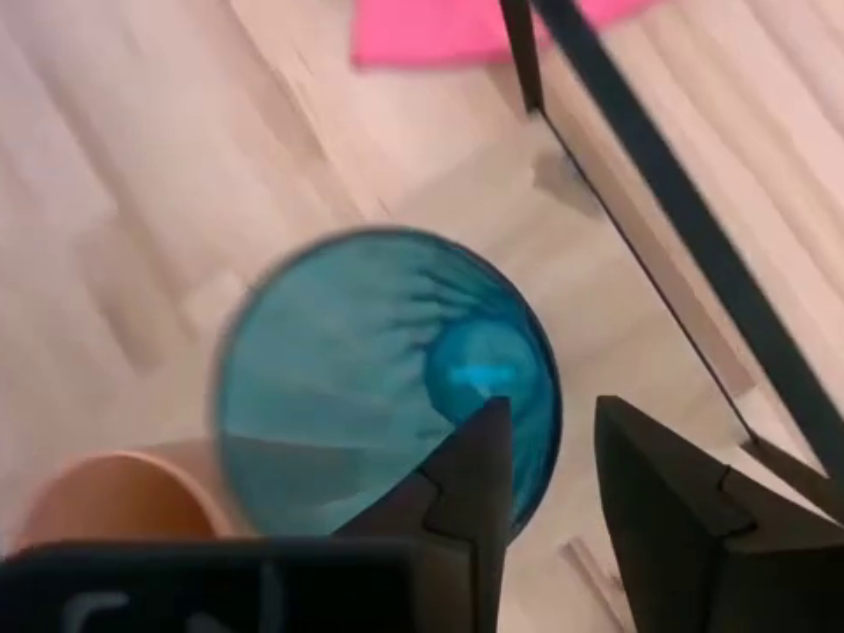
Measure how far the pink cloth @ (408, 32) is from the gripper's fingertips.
Approximately 0.317 metres.
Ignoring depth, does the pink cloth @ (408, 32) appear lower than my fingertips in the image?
No.
